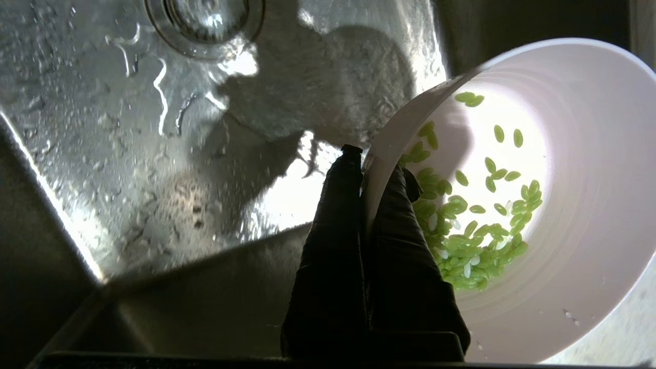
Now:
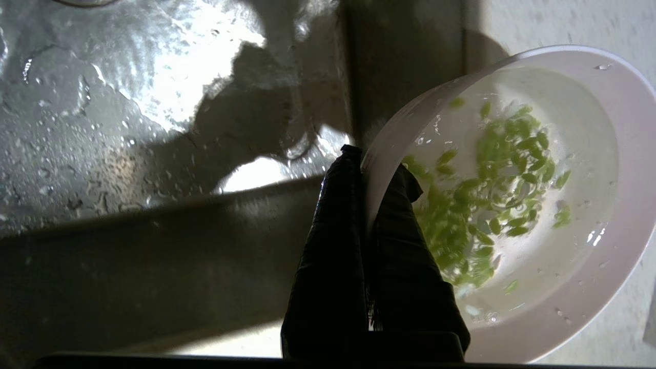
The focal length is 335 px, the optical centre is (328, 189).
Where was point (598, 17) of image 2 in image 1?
out of view
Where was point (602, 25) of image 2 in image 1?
out of view
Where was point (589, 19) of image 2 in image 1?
out of view
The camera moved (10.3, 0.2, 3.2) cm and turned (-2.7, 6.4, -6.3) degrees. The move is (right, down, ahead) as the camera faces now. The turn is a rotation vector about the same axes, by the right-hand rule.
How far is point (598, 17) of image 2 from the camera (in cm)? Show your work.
In image 1: out of view, so can't triangulate
Depth by eye ≈ 18.2 cm
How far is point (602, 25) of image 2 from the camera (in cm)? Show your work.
In image 1: out of view, so can't triangulate
Depth by eye ≈ 18.5 cm
